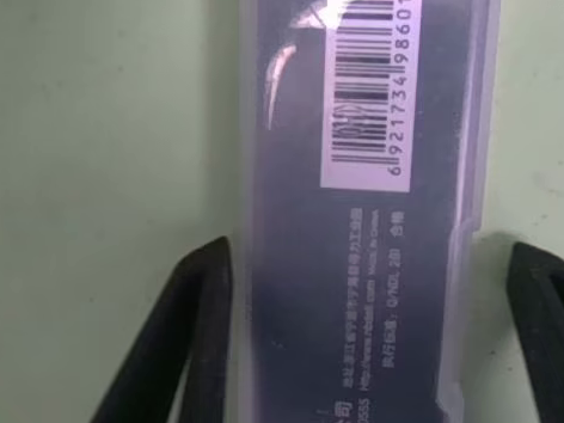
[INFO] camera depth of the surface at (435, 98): 0.11 m.
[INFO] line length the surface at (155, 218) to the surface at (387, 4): 0.05 m.
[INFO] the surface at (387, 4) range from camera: 0.11 m.
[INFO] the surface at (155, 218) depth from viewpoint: 0.13 m.
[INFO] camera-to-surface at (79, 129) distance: 0.13 m.
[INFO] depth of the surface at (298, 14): 0.11 m.
